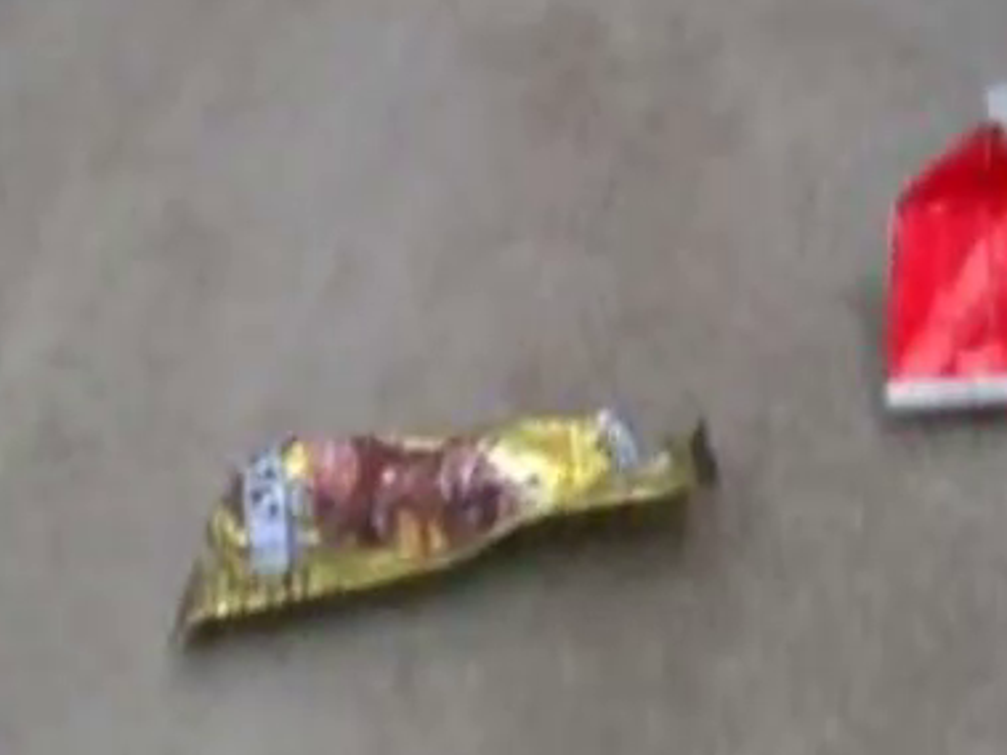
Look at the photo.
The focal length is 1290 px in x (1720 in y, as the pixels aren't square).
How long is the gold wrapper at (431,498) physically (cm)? That's around 19.7 centimetres.
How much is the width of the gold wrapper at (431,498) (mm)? It measures about 50 millimetres.
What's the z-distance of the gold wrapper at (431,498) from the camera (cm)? The gold wrapper at (431,498) sits about 49.2 centimetres away.
